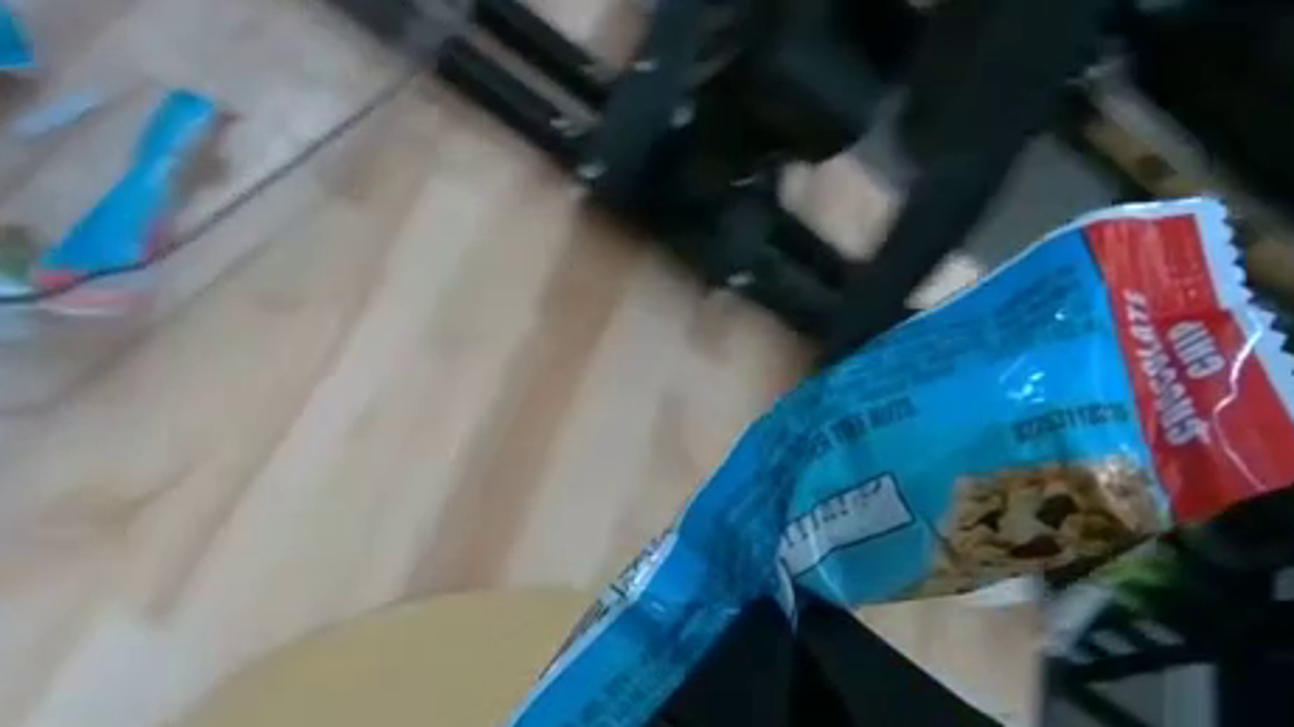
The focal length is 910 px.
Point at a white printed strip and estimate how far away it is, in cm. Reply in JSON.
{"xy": [860, 515], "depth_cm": 10.1}
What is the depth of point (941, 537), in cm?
10.0
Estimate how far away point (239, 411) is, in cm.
37.9
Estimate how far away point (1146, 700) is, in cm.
211.6
